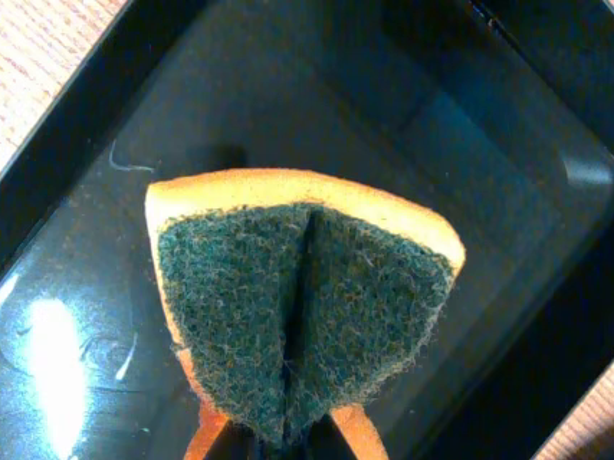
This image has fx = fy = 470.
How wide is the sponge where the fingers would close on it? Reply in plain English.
Edge to edge, the sponge spans 46 mm.
